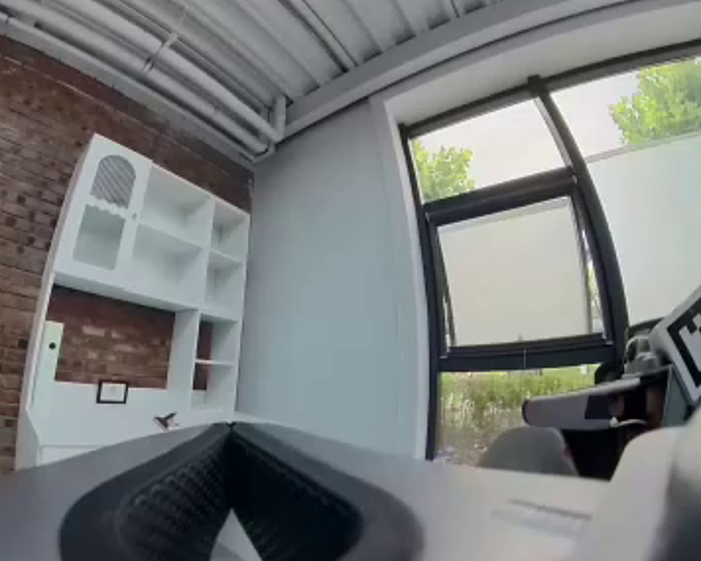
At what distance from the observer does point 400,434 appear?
1.380m

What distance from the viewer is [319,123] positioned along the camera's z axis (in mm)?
2200

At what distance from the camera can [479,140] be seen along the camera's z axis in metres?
1.945

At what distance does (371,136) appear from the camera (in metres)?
1.940

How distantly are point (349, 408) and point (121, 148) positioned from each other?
1.712 m

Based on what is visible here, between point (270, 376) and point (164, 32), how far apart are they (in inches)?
92.12

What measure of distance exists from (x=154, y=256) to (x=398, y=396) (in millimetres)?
1449

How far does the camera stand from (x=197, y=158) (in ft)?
6.005

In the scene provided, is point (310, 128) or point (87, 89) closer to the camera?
point (87, 89)

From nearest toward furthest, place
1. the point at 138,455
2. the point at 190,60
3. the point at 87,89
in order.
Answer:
the point at 138,455
the point at 87,89
the point at 190,60

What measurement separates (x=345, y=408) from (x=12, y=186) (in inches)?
78.62

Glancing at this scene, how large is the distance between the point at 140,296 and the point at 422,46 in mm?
2244

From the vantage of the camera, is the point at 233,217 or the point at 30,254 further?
the point at 233,217

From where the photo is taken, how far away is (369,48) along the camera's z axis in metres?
1.855

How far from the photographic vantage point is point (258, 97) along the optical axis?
204.7cm

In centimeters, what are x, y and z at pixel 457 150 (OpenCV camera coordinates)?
(75.0, -84.3, 199.6)

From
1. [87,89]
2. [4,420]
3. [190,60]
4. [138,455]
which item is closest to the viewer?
[138,455]

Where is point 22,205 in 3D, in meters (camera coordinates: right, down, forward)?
(-1.401, -0.360, 0.756)

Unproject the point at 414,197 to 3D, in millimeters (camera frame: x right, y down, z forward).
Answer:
(418, -515, 1948)

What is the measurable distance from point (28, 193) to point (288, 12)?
1845 millimetres

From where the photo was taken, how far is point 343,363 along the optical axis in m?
1.611

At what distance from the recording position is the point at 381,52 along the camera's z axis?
1897 millimetres

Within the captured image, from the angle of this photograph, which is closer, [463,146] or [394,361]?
[394,361]
